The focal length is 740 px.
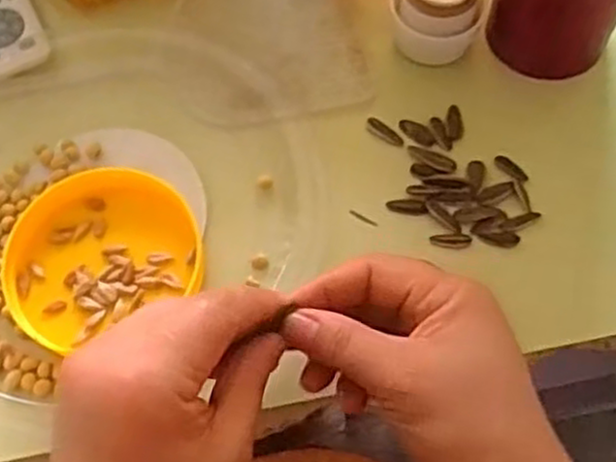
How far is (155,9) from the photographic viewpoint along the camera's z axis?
1.510 ft

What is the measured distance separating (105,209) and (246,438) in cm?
17.0

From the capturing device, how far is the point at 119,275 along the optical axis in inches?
14.64

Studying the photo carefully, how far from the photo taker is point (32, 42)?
43.9 cm

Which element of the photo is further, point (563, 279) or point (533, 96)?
point (533, 96)

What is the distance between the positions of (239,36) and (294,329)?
0.213 m

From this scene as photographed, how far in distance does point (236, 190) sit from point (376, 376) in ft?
0.513

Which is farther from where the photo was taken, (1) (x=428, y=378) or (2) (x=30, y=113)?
(2) (x=30, y=113)

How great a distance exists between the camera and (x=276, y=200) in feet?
1.300

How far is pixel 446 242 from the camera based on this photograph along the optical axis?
0.388 meters

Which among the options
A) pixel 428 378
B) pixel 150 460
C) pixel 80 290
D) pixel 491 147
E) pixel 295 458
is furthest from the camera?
pixel 295 458

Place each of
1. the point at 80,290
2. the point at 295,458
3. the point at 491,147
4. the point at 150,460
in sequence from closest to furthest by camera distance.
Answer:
the point at 150,460 < the point at 80,290 < the point at 491,147 < the point at 295,458

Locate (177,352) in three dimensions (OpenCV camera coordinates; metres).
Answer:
(-0.044, 0.041, 0.250)

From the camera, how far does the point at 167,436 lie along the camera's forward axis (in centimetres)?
25.0

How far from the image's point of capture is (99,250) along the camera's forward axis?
38.1cm

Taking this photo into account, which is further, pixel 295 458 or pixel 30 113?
pixel 295 458

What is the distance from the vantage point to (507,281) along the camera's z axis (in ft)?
1.243

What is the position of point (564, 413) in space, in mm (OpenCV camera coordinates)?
(262, 188, 775)

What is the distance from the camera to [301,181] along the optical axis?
0.389 meters

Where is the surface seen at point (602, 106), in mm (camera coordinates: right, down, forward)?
(165, -70, 424)

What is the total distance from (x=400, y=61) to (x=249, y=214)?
13.2cm

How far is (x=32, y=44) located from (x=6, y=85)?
32 millimetres

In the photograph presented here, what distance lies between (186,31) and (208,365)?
258 millimetres
